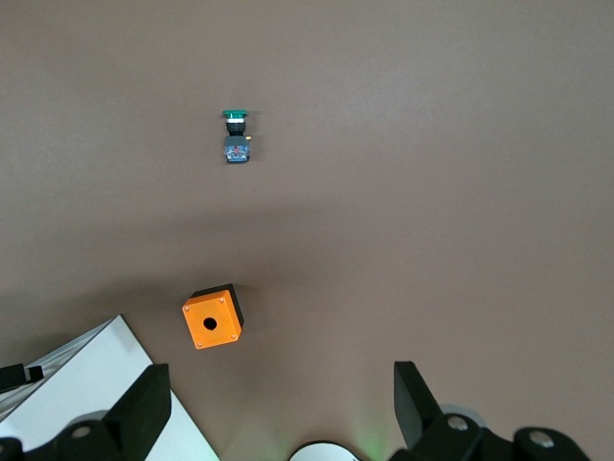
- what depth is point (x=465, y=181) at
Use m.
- 0.613 metres.
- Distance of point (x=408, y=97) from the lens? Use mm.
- 586 millimetres.
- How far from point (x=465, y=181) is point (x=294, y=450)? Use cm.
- 59.1 centimetres.
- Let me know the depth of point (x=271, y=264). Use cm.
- 65.1 centimetres.
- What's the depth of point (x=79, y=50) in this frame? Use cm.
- 58.0 centimetres.
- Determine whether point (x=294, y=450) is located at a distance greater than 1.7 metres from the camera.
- No.
